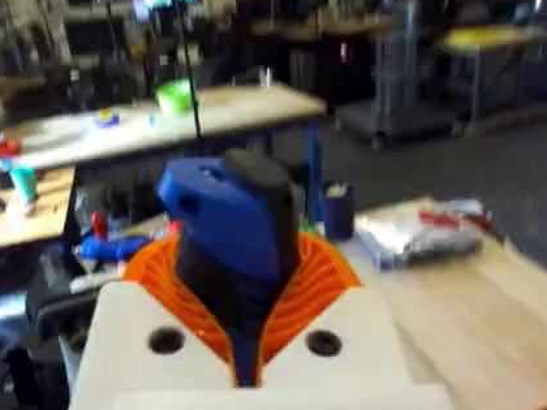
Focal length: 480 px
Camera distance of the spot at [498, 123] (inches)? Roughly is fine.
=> about 162 inches
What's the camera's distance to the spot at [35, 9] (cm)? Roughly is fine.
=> about 408 centimetres
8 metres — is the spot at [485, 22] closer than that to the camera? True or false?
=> true
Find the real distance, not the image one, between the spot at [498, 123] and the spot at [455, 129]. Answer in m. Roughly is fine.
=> about 0.36 metres
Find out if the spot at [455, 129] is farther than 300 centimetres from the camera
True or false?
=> true
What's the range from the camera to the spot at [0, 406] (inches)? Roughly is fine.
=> about 13 inches
